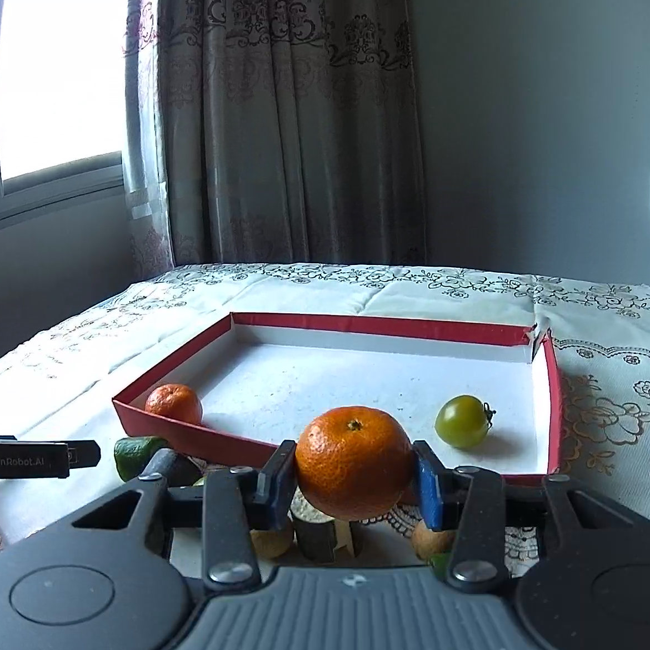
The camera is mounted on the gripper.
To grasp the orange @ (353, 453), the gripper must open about 3.3 centimetres.
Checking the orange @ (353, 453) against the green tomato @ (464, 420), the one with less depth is the orange.
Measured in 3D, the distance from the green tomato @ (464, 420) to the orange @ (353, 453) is 16.3 centimetres.
